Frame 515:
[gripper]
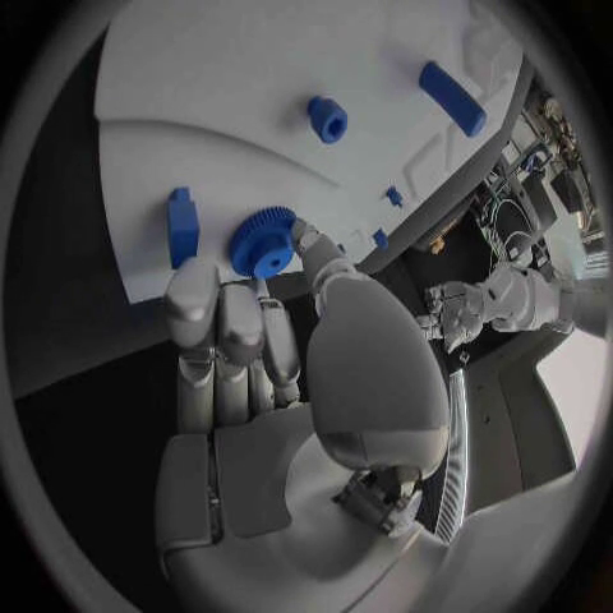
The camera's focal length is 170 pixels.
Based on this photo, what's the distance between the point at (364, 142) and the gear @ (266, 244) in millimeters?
91 mm
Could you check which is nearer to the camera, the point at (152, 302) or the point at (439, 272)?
The point at (152, 302)
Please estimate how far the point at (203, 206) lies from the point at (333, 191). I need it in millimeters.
97 mm
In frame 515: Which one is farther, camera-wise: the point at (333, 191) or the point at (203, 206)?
The point at (333, 191)
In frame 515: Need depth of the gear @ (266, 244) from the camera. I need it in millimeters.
116 mm
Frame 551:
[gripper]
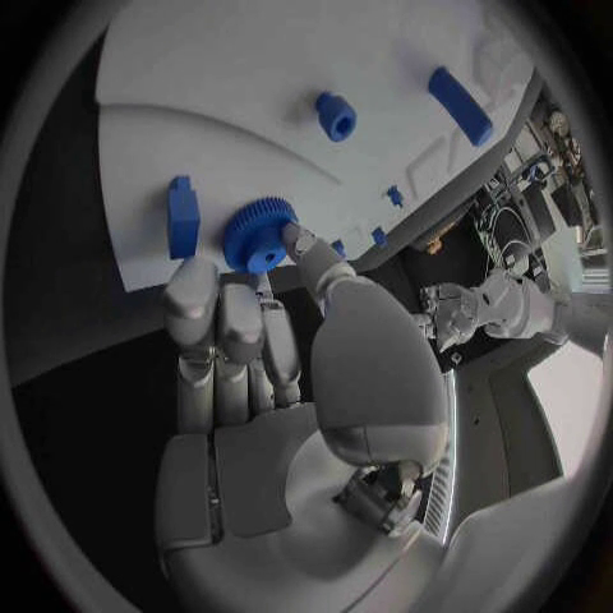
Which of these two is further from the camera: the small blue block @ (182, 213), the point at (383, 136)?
The point at (383, 136)
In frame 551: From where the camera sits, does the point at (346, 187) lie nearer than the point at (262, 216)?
Nope
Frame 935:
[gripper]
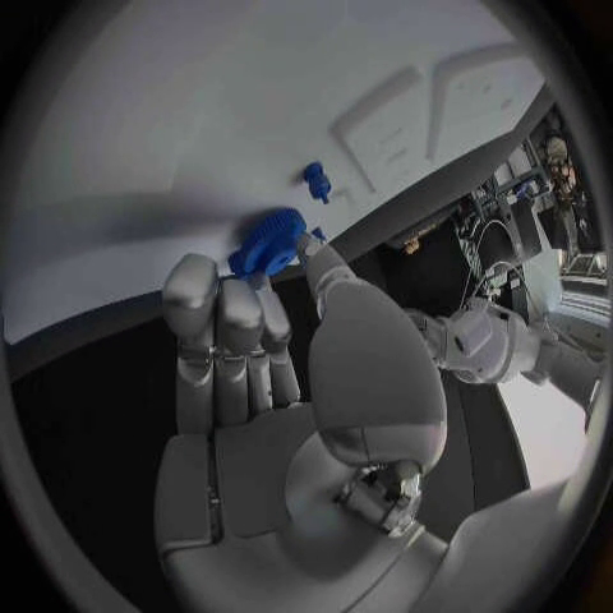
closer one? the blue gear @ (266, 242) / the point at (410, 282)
The blue gear @ (266, 242)
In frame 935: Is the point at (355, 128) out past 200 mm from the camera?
Nope
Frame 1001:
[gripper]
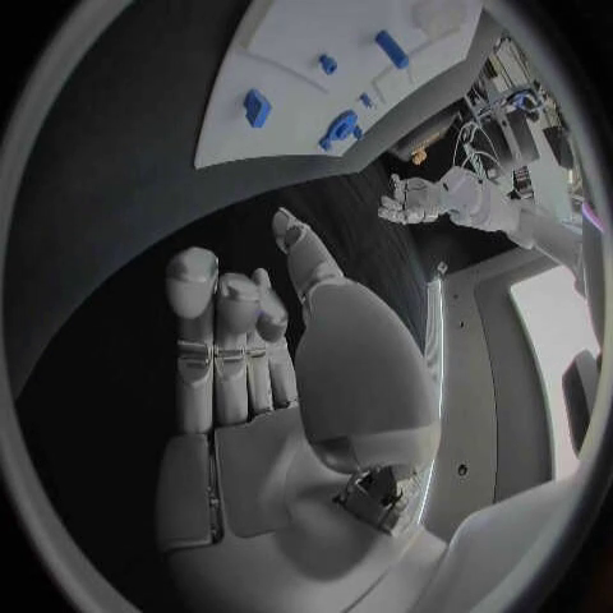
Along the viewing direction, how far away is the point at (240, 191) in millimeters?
264 mm
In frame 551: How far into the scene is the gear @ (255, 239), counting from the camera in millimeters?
118 mm
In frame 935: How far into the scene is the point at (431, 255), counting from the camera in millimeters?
2185 mm
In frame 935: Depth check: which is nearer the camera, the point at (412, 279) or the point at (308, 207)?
The point at (308, 207)
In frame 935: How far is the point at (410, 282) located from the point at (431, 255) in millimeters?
500 mm
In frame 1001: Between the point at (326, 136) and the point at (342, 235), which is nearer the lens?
The point at (326, 136)
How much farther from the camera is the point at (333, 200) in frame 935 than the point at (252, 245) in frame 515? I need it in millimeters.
30 mm
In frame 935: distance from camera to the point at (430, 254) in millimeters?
2196 mm
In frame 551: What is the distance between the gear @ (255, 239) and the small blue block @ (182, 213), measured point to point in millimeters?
65 mm
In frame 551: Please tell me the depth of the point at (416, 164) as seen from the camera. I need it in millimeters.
130 mm
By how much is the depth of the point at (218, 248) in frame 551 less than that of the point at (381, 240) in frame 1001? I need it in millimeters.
1350 mm
